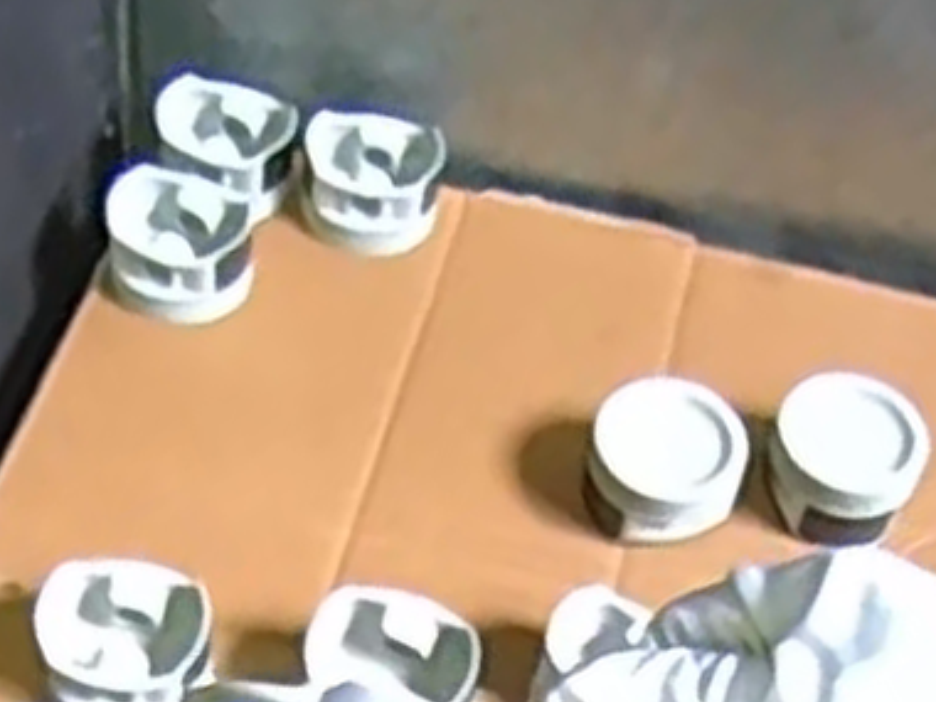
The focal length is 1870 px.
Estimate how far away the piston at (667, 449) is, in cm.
94.4
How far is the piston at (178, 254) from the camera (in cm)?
101.3
